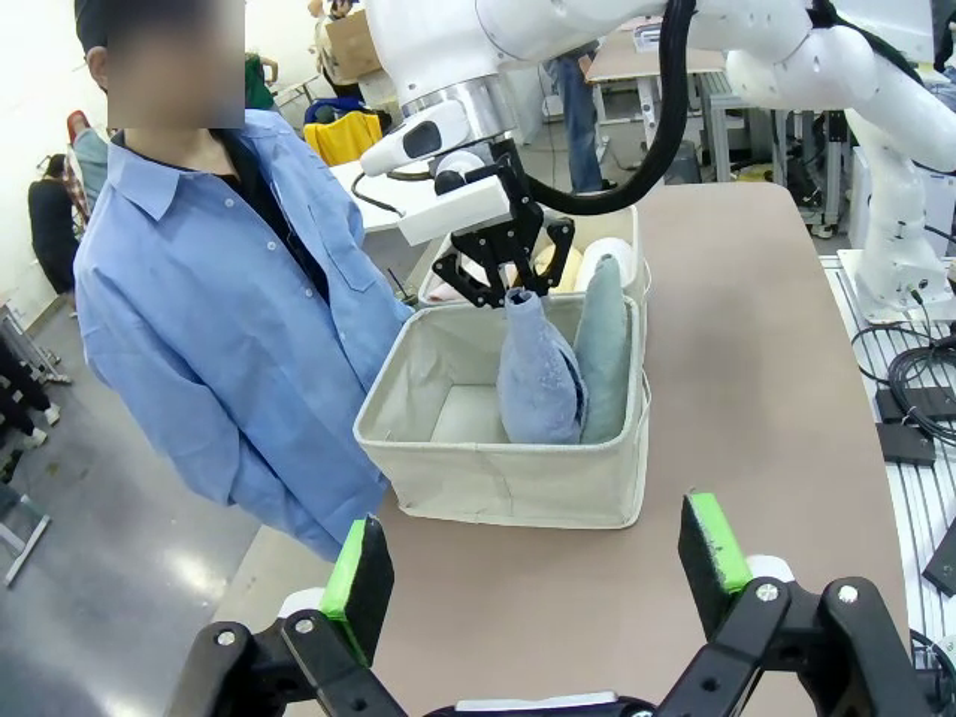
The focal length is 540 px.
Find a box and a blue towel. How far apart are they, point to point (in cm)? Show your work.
Box: pixel (463, 451), depth ≈ 49.4 cm
Blue towel: pixel (542, 395), depth ≈ 48.3 cm
Difference in the image plane ≈ 8.9 cm
Depth difference = 49.4 − 48.3 = 1.1 cm
Straight-line distance = √(difference in the image plane² + depth difference²) = √(8.9² + 1.1²) = 9.0 cm
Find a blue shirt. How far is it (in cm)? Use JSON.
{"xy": [244, 377], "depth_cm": 64.6}
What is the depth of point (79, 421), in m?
2.84
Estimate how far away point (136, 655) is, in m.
1.51
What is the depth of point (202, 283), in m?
0.57
